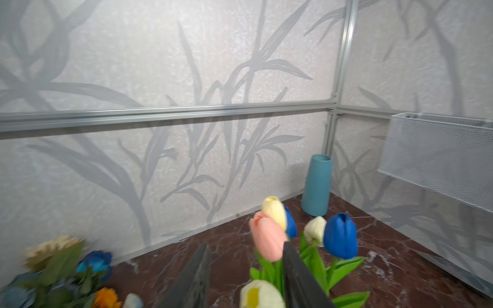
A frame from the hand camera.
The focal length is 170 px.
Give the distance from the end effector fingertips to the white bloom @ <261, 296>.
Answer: 6.0 cm
